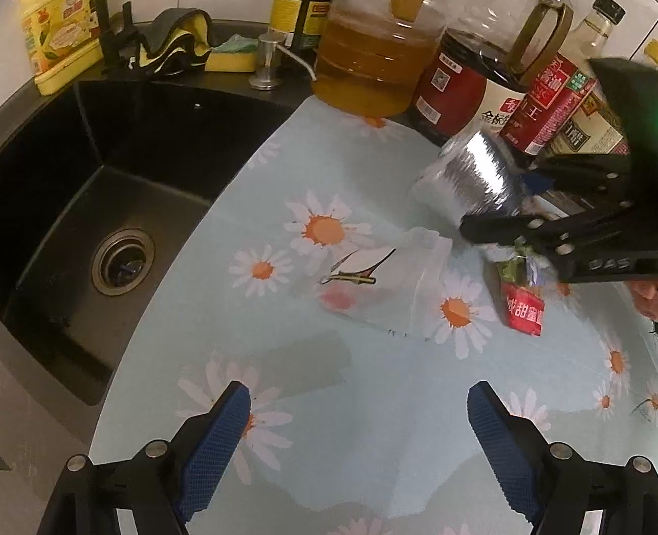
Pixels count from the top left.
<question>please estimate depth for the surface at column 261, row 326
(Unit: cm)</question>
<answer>Roughly 17.7 cm from the viewpoint.</answer>
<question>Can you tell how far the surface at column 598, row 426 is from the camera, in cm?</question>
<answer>Depth: 16.9 cm.</answer>
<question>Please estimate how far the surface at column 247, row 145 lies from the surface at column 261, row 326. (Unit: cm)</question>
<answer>Roughly 24.9 cm.</answer>
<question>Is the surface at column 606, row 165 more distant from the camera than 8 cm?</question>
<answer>yes</answer>
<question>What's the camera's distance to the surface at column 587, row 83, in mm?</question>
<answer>Roughly 194 mm.</answer>
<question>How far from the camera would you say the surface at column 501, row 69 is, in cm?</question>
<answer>Approximately 21.2 cm.</answer>
